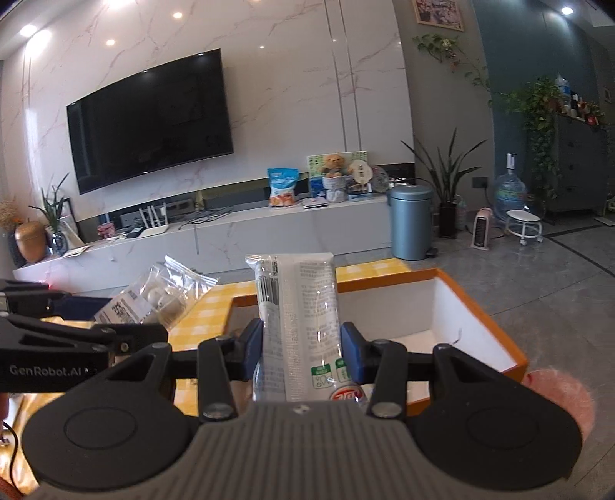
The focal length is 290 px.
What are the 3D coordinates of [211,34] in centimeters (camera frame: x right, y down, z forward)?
(-58.4, -141.2, 134.3)

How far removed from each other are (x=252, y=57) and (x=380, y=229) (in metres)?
1.334

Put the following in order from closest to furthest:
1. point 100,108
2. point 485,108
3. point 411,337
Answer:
point 411,337 → point 100,108 → point 485,108

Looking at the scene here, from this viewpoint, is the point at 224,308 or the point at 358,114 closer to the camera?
the point at 224,308

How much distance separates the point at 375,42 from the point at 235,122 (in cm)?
106.6

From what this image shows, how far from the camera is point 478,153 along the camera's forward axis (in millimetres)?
1786

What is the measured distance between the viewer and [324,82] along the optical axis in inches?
61.22

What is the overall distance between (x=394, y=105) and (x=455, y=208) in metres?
0.778

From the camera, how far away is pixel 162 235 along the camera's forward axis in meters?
1.579

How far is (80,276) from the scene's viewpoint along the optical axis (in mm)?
1603

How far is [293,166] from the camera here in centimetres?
175.3

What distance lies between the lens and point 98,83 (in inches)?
52.85

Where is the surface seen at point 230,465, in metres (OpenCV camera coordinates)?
(-0.014, 0.038, 0.042)

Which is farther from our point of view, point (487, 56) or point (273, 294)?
point (487, 56)

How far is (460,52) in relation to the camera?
1.472m

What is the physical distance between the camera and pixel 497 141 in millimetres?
1732

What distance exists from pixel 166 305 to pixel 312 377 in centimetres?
10.2

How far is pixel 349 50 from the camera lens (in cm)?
147.4

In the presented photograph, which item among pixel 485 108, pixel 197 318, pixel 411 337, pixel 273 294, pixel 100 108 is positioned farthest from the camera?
pixel 485 108

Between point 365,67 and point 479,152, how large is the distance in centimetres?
105.6

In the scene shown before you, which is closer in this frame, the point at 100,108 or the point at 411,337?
the point at 411,337

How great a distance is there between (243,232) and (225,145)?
20.92 inches

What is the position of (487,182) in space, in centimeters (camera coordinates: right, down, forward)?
(143.1, -60.5, 188.4)
